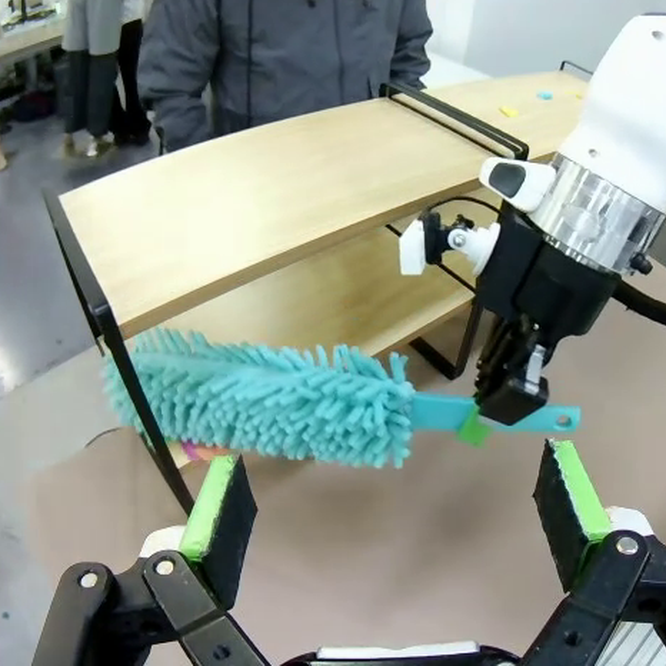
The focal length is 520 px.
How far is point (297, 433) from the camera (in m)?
0.41
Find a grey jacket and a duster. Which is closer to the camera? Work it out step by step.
Grey jacket: pixel (286, 39), depth ≈ 78.0 cm
Duster: pixel (272, 399), depth ≈ 40.9 cm
Comparison: 40.9 < 78.0
Closer: duster
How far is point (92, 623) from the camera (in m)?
0.07
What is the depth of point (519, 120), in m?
0.59
